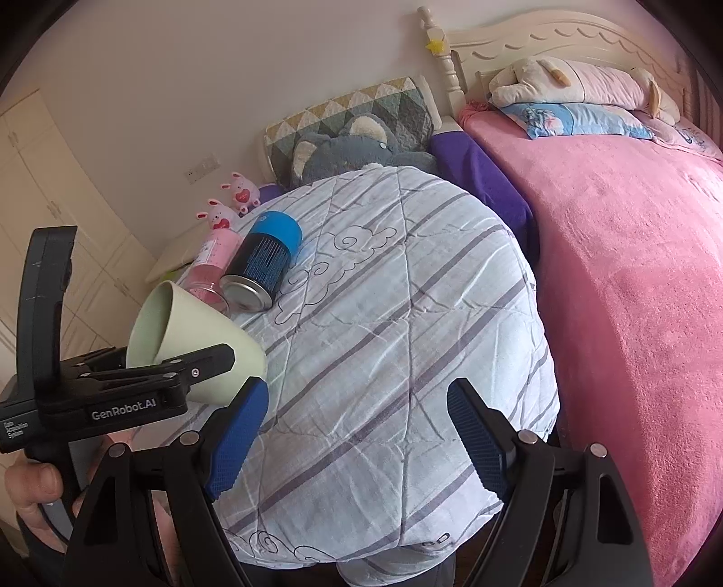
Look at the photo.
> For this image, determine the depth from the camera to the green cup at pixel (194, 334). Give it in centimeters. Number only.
15.7
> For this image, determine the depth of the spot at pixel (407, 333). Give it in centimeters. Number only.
20.7
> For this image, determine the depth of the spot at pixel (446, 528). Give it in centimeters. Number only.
12.7
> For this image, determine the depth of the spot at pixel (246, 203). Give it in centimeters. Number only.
92.1
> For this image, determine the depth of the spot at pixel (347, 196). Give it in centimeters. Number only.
38.7
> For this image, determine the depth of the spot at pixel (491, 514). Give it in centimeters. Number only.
13.6
